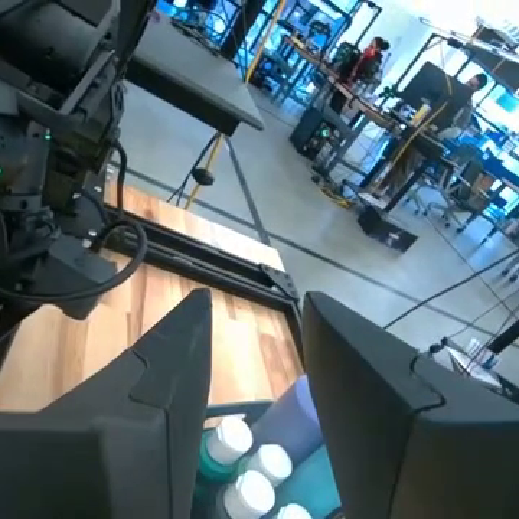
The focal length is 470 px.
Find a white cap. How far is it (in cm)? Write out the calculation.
Pixel: (229, 441)
Opposite edges: (212, 457), (246, 424)
Apparent size = sqrt((246 - 212)^2 + (457 - 424)^2) = 47 px
Physical size: about 3.3 cm
Distance from the camera = focal length * physical size / apparent size = 470 * 3.3 / 47 = 33.0 cm
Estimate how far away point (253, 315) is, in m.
0.66
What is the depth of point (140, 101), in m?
3.81
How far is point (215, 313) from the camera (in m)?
0.61
